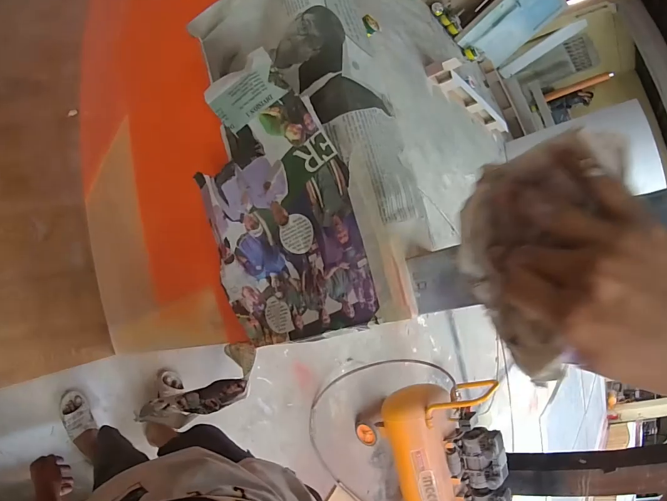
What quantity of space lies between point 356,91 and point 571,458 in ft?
6.798

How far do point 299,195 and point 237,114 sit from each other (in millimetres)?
102

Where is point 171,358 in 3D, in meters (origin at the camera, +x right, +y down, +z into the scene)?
(-0.585, 0.375, 1.251)

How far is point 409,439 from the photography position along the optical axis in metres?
1.570

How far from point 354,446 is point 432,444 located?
395 mm

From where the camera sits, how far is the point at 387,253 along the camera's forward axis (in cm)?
32.3

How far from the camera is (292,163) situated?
14.28 inches

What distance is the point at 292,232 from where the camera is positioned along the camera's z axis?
386mm

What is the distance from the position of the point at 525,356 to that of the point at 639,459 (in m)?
1.936

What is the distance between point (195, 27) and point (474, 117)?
393.4 cm

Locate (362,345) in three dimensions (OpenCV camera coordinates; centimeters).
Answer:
(14.5, 48.4, 192.6)

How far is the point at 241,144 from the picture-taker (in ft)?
1.227

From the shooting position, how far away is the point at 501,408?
9.363 feet

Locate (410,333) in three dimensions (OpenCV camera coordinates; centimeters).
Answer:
(45.0, 48.7, 220.0)

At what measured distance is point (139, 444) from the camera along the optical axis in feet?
3.383

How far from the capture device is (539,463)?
5.303 feet

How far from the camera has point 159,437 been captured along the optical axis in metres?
1.025
